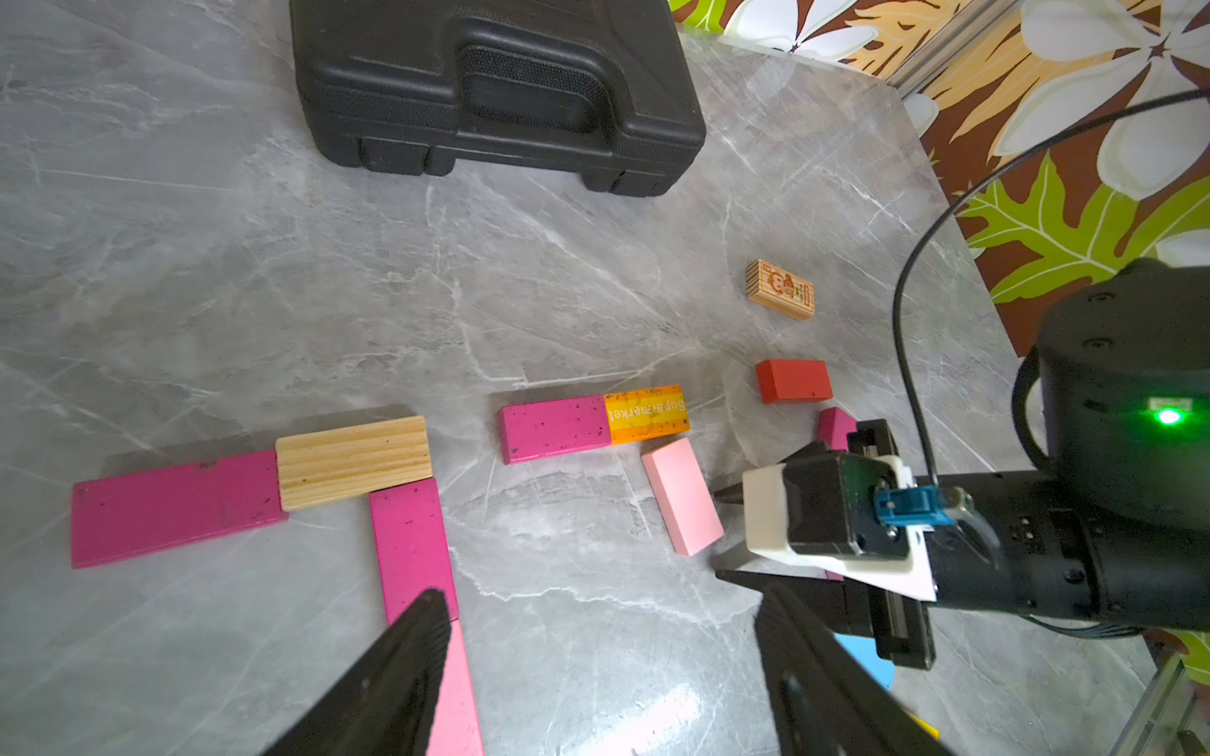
Width across the plain wood block located at (354, 461), please.

around 1 in

Compute the depth of the long magenta block located at (171, 508) in camera coordinates.

around 6 in

